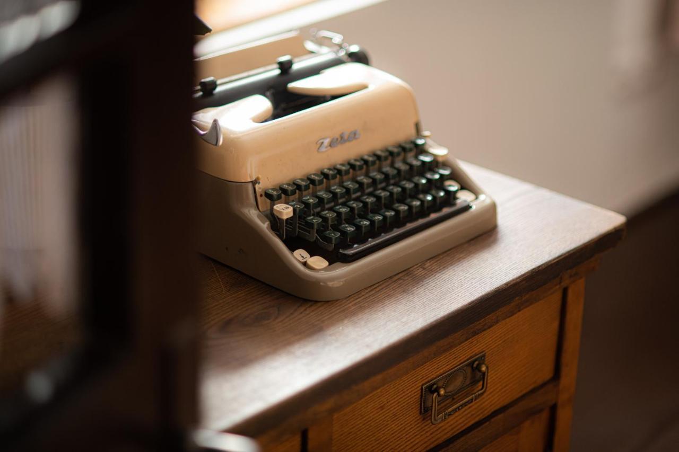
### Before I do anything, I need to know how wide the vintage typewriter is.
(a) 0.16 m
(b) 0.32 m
(b) 0.32 m

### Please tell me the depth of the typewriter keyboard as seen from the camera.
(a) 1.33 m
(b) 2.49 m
(a) 1.33 m

